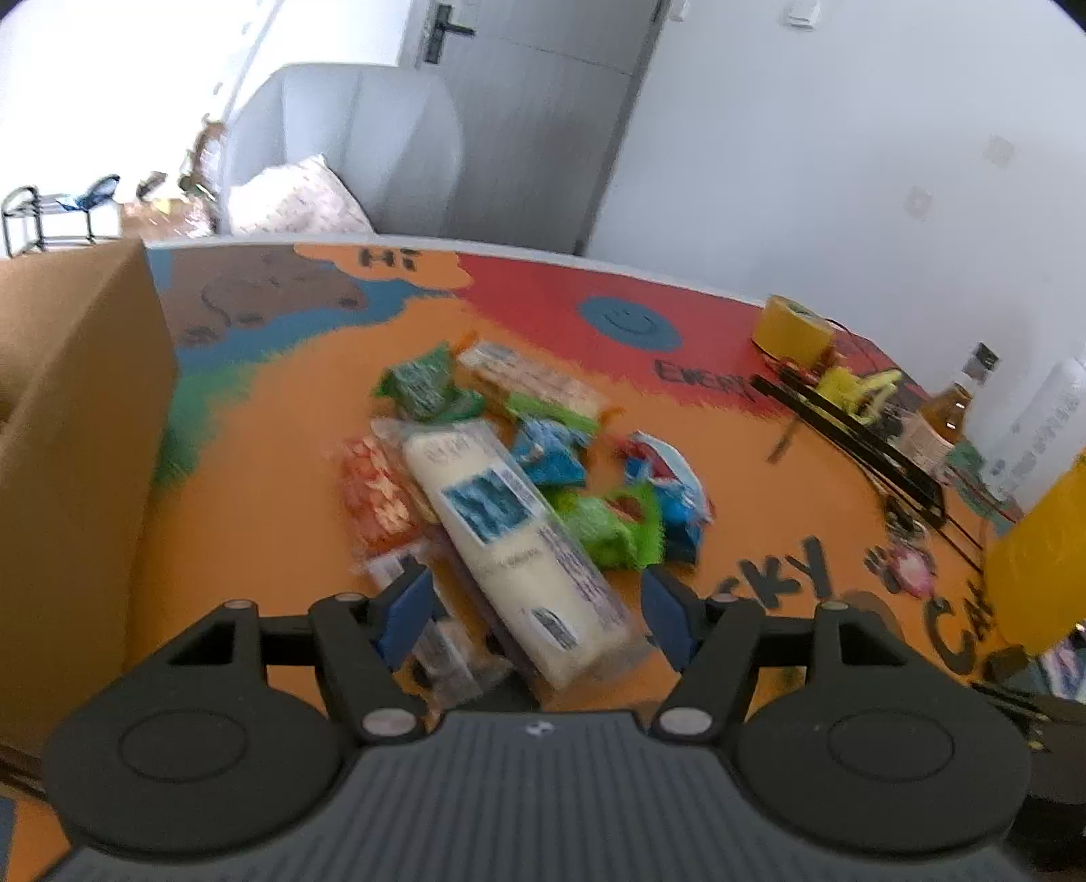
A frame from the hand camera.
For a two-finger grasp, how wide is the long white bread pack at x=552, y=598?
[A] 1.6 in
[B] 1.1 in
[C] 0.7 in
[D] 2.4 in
A
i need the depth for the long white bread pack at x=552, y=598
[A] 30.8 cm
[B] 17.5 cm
B
